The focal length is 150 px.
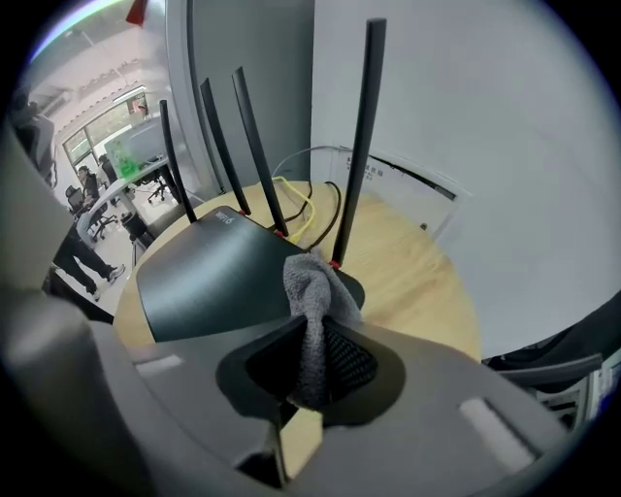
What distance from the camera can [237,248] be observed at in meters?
0.15

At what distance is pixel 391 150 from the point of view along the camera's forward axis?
0.24 m

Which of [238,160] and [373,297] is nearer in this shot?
[373,297]

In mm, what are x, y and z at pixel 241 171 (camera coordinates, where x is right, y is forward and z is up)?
(-210, 392, 226)

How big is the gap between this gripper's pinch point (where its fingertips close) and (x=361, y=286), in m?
0.06

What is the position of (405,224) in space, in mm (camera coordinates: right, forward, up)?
(180, 250, 41)

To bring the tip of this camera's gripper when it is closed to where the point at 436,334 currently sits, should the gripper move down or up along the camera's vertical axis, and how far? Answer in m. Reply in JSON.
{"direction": "down", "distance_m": 0.051}

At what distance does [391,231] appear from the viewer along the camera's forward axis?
23.6 centimetres

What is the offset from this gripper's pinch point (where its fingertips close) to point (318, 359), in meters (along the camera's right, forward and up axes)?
(0.013, -0.015, -0.030)

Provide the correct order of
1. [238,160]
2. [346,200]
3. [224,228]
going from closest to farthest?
[346,200], [224,228], [238,160]

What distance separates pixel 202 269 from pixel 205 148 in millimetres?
326

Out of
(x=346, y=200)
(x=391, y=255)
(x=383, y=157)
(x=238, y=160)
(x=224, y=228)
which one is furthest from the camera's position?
(x=238, y=160)

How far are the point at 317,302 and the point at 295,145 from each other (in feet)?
2.00

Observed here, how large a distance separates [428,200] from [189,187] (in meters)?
0.66

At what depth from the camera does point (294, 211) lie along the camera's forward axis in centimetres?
27.0

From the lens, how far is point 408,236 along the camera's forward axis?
0.752ft

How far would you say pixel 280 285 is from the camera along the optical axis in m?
0.13

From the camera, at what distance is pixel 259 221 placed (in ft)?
0.82

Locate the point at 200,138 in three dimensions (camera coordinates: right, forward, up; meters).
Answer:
(-0.255, 0.246, 0.250)

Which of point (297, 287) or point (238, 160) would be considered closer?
point (297, 287)

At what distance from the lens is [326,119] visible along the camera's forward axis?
11.75 inches

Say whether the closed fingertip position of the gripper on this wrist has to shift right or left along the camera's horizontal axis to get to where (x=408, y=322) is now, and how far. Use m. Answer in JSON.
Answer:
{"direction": "right", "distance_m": 0.120}

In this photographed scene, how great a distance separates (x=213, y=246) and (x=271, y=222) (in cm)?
11.2

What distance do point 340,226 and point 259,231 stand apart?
0.328ft

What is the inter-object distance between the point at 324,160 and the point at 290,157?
221mm

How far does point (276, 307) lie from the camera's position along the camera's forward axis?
0.373 feet

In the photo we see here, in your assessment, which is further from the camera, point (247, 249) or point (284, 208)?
point (284, 208)
